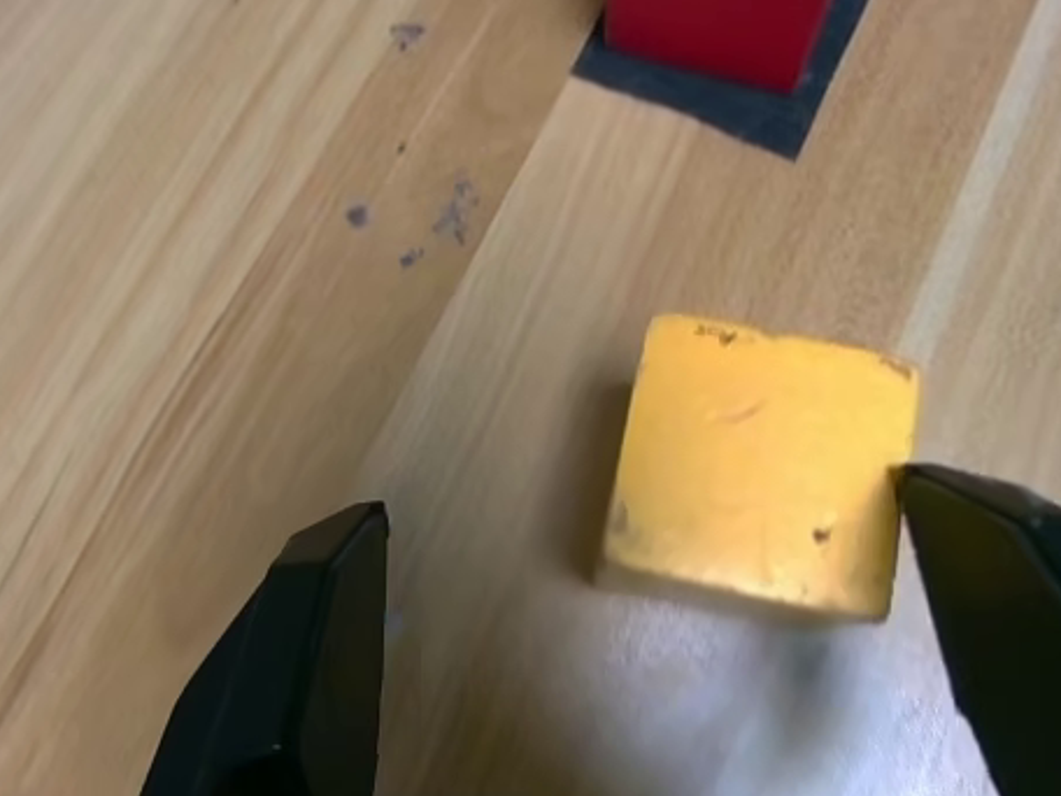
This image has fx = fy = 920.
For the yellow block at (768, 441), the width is 3.8 centimeters.
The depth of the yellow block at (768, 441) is 12.9 centimeters.
